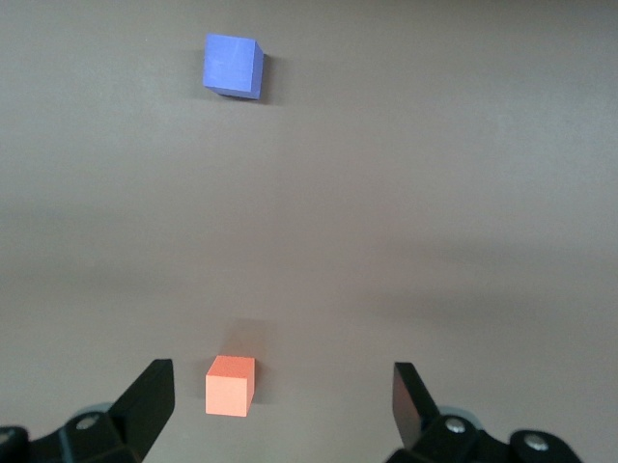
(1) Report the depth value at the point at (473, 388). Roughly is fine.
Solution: 58 cm
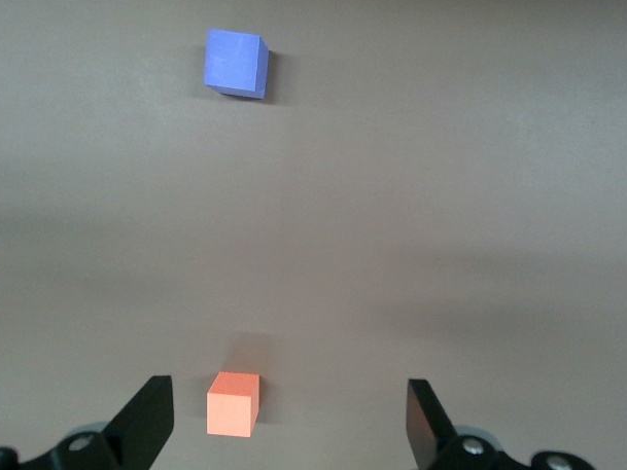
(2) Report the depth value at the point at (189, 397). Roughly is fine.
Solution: 60 cm
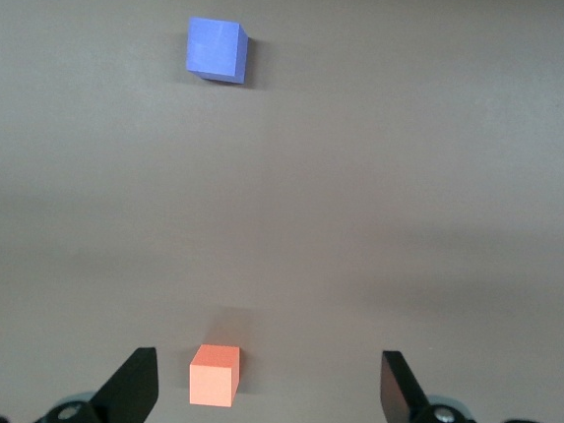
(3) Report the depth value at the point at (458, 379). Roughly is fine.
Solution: 57 cm
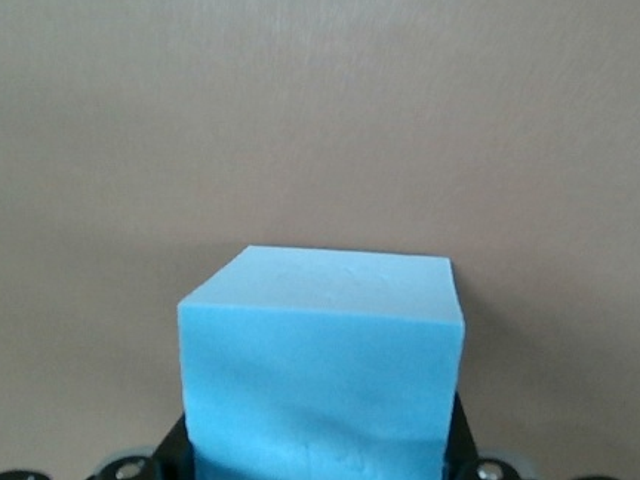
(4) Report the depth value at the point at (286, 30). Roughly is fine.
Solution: 17 cm
